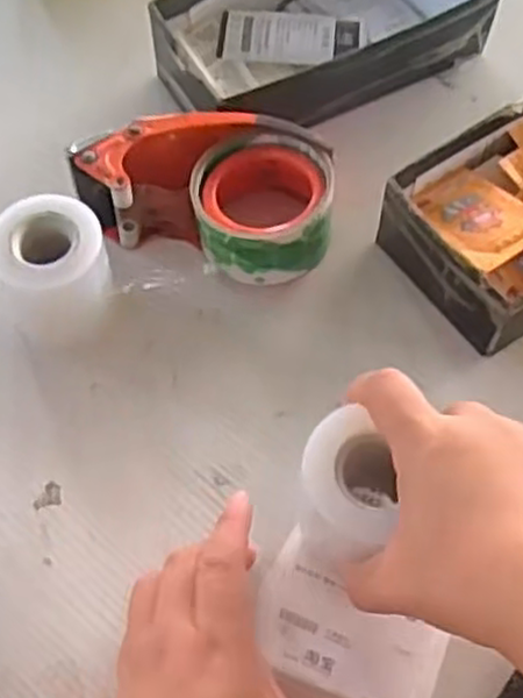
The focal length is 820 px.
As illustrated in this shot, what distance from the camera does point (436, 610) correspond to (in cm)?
30.0

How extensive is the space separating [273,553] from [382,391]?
12.0cm

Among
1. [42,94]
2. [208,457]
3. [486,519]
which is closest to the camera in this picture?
[486,519]

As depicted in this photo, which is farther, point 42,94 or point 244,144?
point 42,94

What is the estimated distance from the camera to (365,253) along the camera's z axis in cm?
51.8

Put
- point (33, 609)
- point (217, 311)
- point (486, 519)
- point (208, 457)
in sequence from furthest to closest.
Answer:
point (217, 311), point (208, 457), point (33, 609), point (486, 519)

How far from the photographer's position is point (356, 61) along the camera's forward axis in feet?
1.782

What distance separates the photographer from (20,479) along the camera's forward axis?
1.456 feet

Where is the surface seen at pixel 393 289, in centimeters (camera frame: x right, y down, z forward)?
(8.0, -3.6, 50.9)

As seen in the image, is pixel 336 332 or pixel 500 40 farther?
pixel 500 40

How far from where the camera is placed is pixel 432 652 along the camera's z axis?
1.286 ft

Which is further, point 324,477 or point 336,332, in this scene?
point 336,332

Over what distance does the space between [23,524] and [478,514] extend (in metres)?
0.245

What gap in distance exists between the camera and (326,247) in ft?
1.676

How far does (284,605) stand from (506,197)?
26.5cm

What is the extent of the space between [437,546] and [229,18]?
1.332 ft

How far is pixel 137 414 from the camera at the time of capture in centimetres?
46.5

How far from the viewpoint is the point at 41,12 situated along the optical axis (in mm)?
634

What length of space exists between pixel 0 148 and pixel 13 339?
0.154 meters

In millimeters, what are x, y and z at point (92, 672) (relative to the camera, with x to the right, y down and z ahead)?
(-83, 159, 393)

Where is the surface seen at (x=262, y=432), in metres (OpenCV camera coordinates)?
(0.000, 0.046, 0.458)

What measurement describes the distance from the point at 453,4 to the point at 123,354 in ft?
1.026

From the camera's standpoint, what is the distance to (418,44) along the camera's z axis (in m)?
0.557
